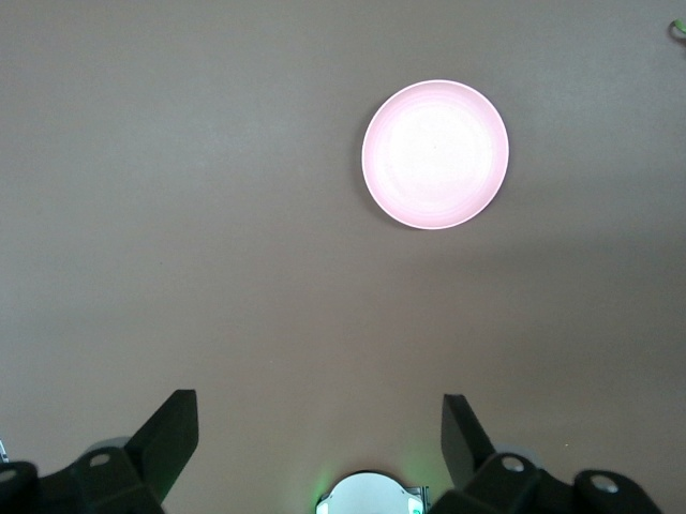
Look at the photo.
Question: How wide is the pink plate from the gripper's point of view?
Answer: Around 19.8 centimeters across.

